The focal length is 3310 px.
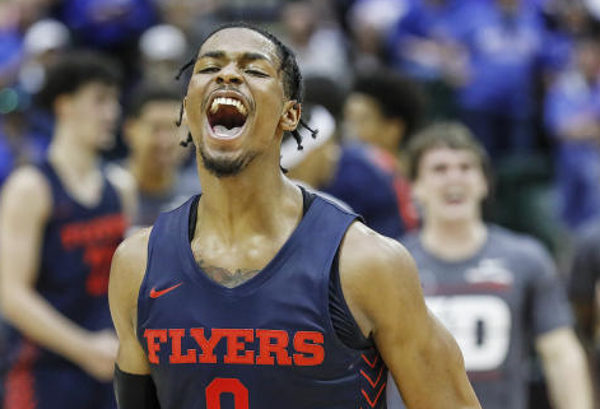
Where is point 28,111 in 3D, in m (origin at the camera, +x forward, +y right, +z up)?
(24.85, -2.04, 0.70)

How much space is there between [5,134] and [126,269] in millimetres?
17653

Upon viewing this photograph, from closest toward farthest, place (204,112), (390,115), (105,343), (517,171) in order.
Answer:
1. (204,112)
2. (105,343)
3. (390,115)
4. (517,171)

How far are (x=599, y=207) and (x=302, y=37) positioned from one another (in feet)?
9.04

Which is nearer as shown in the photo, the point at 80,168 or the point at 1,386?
the point at 80,168

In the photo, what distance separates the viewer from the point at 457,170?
465 inches

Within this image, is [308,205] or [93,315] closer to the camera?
[308,205]

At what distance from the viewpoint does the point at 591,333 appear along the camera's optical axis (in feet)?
48.9

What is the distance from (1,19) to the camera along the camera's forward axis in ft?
85.8

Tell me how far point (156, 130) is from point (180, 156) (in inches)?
176

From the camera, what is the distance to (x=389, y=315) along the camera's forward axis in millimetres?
6906

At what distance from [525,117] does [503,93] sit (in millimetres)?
327

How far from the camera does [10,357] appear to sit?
14316mm

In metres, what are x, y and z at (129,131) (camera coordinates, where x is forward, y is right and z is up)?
(15.37, -0.79, 0.34)

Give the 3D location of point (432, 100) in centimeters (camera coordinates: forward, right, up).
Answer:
(2850, 114, 90)

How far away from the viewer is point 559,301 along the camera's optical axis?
475 inches

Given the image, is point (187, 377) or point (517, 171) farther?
point (517, 171)

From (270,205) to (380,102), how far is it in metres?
8.49

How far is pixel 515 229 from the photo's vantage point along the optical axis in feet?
90.1

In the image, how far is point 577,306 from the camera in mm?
15012

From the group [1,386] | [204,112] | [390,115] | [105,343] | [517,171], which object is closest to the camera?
[204,112]

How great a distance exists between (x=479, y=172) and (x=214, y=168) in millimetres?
5074

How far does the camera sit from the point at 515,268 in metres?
12.0
